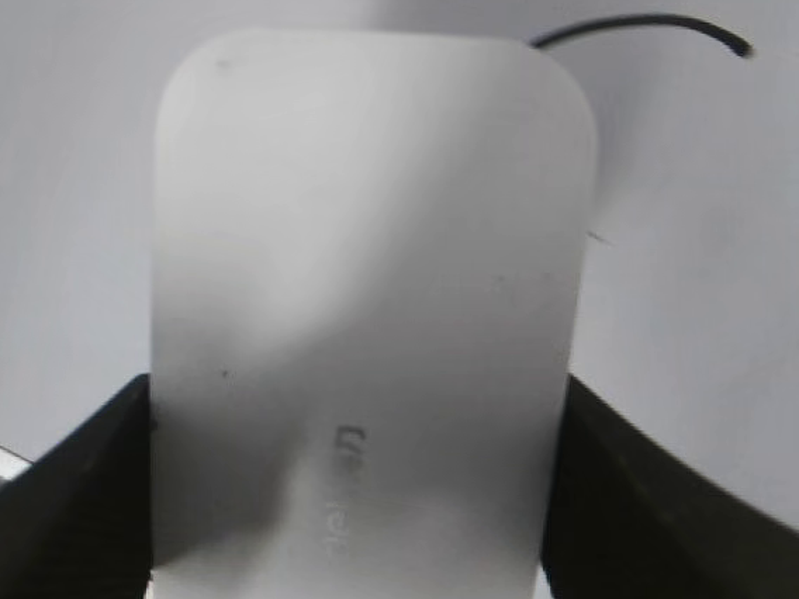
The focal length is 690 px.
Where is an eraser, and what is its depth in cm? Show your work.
Position in the image: (370, 311)
Edge pixels: (153, 330), (572, 336)
Size in the image = √((572 − 153)² + (336 − 330)²) = 419 px
Physical size ≈ 6.0 cm
Depth = focal length × physical size ÷ size in the image = 690 × 6.0 ÷ 419 = 9.9 cm
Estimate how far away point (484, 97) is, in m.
0.094
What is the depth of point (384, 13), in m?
0.231
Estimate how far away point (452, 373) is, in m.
0.099
